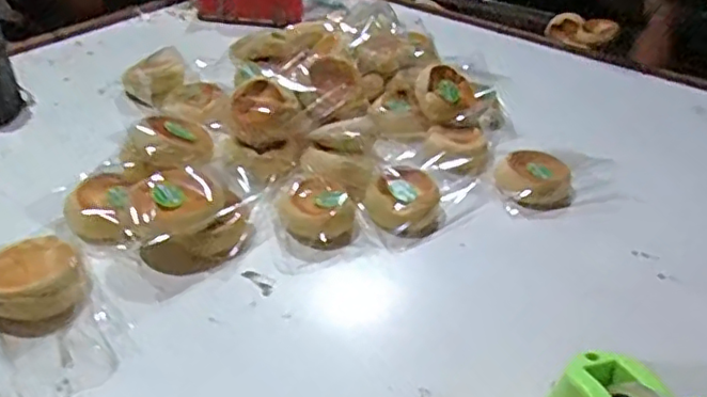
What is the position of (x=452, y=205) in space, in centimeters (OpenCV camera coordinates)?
(12.9, 0.9, 84.3)

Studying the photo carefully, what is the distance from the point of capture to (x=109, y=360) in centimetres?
58.6

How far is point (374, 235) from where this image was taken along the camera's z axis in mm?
761

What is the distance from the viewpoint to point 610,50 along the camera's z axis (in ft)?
5.212

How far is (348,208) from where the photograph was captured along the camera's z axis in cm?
76.0

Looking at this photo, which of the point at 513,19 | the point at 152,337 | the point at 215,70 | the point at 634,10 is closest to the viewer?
the point at 152,337

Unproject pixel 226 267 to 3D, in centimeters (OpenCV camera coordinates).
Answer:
(-13.6, 7.4, 69.6)

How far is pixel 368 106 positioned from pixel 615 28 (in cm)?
90.8

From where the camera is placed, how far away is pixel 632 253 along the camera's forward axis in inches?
31.12

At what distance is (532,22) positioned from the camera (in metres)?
1.860

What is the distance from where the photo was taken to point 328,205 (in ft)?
2.474

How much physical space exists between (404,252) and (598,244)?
24.7 centimetres

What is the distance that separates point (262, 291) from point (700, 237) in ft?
1.844

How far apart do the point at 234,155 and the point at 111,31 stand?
0.568 m

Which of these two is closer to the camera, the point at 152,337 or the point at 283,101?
the point at 152,337

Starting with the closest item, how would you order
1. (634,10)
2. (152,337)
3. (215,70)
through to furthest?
1. (152,337)
2. (215,70)
3. (634,10)

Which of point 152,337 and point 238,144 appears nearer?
point 152,337

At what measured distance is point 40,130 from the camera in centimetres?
90.5

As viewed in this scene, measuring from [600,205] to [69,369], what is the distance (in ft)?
2.145

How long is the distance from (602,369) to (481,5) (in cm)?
166.0

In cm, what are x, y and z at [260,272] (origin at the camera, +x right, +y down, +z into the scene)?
(-10.1, 8.0, 69.8)

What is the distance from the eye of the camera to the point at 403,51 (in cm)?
102.6

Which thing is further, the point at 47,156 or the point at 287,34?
the point at 287,34
